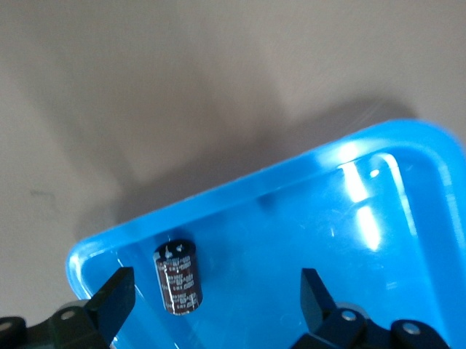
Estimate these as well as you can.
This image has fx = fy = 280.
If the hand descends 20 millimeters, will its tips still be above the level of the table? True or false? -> True
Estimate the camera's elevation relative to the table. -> 179 millimeters
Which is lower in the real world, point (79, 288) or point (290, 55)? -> Point (290, 55)
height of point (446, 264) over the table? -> 20 millimeters
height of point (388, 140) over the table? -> 36 millimeters
